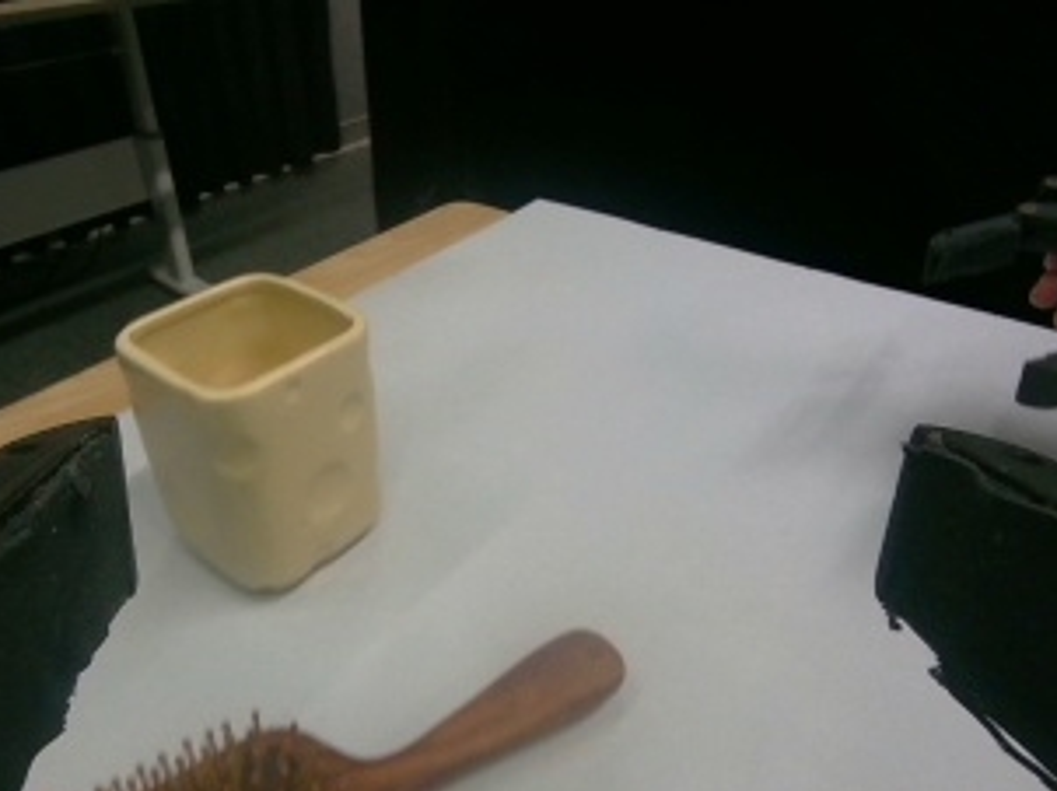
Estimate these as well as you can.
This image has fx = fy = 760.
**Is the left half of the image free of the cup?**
No.

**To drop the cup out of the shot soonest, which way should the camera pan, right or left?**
Right.

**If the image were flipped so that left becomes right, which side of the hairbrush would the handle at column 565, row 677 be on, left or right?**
Left.

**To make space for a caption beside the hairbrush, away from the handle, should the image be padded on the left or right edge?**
Left.

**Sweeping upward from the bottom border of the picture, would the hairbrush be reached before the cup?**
Yes.

